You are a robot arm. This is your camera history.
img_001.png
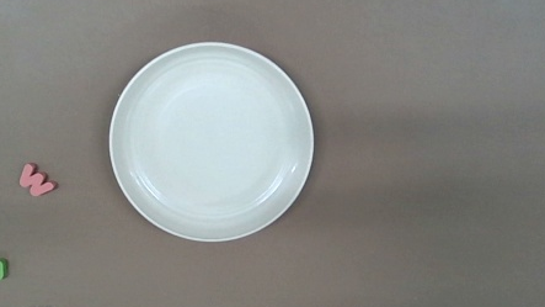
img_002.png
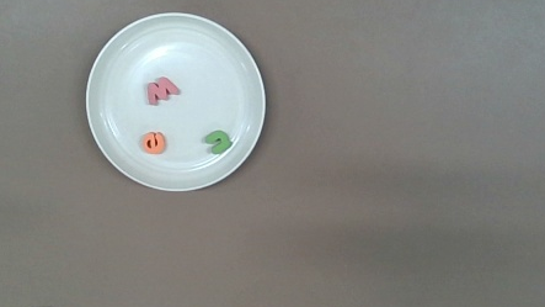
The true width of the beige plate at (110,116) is 20 cm.
